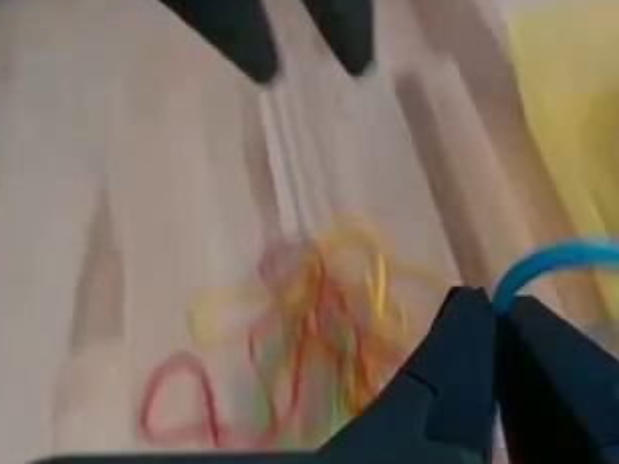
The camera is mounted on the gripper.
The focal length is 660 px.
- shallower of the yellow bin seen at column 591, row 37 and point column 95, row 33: the yellow bin seen at column 591, row 37
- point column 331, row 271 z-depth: 14.2 in
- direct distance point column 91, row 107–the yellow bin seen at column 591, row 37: 13.5 in
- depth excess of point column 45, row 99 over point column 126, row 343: 5.0 in
